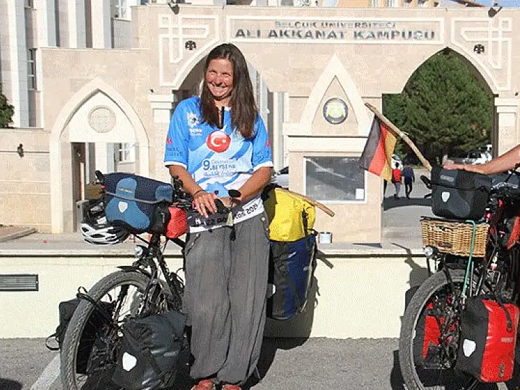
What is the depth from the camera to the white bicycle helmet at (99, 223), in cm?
494.1
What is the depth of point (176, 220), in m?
5.04
